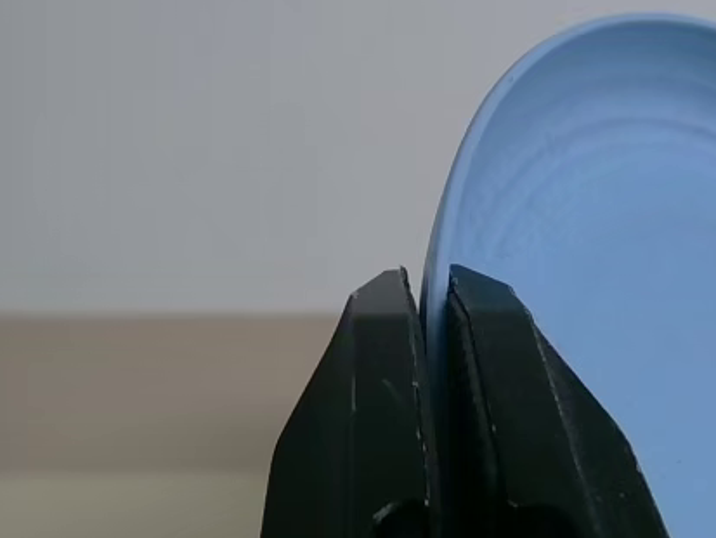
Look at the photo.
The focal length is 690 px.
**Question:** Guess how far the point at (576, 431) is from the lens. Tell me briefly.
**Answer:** Along the camera's viewing axis, the point at (576, 431) is 66 mm out.

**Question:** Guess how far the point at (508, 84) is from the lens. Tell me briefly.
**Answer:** Along the camera's viewing axis, the point at (508, 84) is 133 mm out.

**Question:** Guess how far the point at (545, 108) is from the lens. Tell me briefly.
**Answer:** Along the camera's viewing axis, the point at (545, 108) is 139 mm out.

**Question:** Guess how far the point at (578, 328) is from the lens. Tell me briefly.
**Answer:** Along the camera's viewing axis, the point at (578, 328) is 134 mm out.

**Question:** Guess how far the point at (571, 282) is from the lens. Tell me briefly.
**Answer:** Along the camera's viewing axis, the point at (571, 282) is 137 mm out.

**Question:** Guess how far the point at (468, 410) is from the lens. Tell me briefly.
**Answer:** Along the camera's viewing axis, the point at (468, 410) is 70 mm out.

